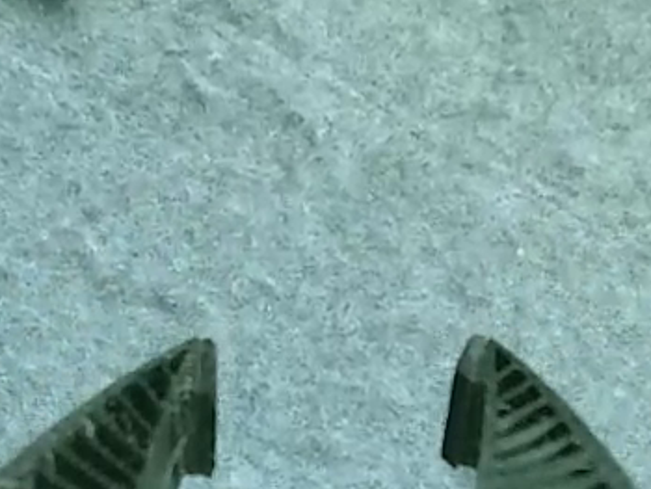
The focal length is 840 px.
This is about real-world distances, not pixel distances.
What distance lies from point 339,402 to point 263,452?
30 mm

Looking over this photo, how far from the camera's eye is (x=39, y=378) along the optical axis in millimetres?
273

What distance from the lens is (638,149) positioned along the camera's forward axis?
0.293 m

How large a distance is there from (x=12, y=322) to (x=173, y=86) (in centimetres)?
9.4

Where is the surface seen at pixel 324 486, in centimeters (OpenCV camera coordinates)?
(0.0, 8.1, 28.6)

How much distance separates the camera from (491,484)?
0.323ft

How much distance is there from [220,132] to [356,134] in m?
0.046

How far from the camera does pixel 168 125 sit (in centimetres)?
27.4

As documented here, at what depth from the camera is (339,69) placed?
0.280 m

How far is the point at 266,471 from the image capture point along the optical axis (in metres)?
0.283

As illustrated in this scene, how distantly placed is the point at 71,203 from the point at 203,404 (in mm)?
170

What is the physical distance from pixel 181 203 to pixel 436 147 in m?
0.088

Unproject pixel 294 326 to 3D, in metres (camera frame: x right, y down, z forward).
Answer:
(-0.010, 0.027, 0.282)

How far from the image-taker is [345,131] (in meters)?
0.281

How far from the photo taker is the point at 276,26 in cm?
27.6

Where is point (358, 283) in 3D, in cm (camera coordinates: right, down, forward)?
(1.1, 1.3, 28.4)

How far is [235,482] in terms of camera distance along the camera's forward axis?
0.282 meters
